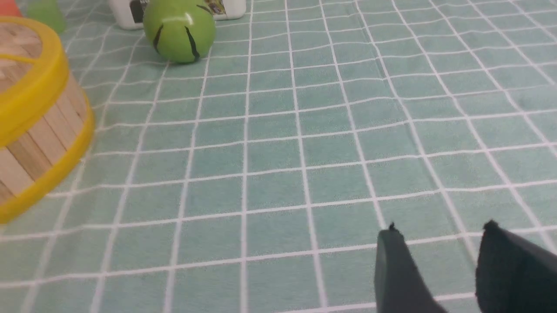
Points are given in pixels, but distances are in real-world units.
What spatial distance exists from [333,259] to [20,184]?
24.6cm

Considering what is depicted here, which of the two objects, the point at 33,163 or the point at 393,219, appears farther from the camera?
the point at 33,163

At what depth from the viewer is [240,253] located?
0.867 ft

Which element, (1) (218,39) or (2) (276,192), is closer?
(2) (276,192)

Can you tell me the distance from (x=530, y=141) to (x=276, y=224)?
0.688 ft

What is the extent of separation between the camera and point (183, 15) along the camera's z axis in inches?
15.97

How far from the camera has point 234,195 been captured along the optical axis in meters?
0.301

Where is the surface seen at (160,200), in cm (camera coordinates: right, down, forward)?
(-9.8, 2.8, 30.6)

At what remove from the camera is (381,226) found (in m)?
0.267

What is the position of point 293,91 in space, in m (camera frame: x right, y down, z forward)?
(0.006, -0.071, 0.391)

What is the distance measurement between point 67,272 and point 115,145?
0.417ft

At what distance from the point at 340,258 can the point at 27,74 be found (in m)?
0.273

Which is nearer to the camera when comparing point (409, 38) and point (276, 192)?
point (276, 192)

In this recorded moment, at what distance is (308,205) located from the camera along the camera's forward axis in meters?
0.286

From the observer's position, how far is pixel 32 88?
0.973 ft

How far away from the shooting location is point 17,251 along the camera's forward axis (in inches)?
11.28

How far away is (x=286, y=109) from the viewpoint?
371 millimetres

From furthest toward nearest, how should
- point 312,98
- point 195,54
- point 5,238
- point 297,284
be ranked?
point 195,54 > point 312,98 > point 5,238 > point 297,284

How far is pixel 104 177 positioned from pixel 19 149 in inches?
2.48

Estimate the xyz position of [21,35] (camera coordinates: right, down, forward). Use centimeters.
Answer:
(-23.1, -11.2, 34.5)

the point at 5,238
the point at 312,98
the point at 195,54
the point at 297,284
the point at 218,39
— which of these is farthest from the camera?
the point at 218,39

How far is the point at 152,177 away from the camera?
324 millimetres

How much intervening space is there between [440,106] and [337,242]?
0.172 metres
